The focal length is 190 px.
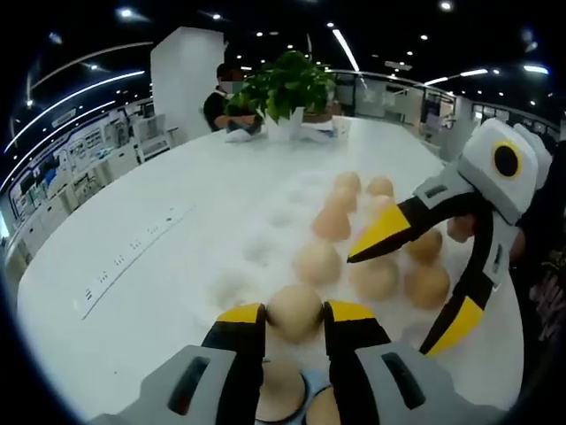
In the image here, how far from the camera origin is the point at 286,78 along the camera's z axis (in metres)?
0.471

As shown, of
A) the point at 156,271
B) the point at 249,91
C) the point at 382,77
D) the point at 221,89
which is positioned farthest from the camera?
the point at 382,77

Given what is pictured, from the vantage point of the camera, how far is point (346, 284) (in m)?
0.140

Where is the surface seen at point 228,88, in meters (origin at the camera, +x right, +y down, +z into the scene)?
(-0.478, -0.984, 1.151)

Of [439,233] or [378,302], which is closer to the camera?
[378,302]

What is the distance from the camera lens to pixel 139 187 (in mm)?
420

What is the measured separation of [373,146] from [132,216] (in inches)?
30.07

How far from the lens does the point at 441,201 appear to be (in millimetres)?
104

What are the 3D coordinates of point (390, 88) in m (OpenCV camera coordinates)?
(3.137, -3.949, 4.250)

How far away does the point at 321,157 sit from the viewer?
492 millimetres

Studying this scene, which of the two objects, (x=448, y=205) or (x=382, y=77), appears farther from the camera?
(x=382, y=77)

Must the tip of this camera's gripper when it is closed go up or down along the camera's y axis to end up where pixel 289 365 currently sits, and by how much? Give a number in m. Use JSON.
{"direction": "down", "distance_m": 0.045}

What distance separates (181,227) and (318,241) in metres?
0.216

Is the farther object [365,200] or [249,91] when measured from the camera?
[249,91]

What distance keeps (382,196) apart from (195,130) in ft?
10.422

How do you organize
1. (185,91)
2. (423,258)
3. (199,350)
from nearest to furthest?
(199,350), (423,258), (185,91)

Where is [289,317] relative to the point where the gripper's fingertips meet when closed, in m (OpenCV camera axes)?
(0.002, 0.010, -0.025)

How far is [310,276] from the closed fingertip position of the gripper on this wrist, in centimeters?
2.6

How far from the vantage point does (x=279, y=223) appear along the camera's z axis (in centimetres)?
21.2

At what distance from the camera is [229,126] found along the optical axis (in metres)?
0.731

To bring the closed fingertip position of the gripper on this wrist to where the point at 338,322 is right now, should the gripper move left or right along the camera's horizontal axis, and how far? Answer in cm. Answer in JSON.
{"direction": "right", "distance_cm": 2.5}

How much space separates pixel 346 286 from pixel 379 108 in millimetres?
6407

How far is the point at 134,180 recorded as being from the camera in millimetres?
483

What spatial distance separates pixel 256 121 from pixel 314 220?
2.215 ft

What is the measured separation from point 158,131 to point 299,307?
9.443 feet

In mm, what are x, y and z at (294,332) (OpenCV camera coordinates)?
(3, 70, 96)

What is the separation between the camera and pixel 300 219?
0.216 metres
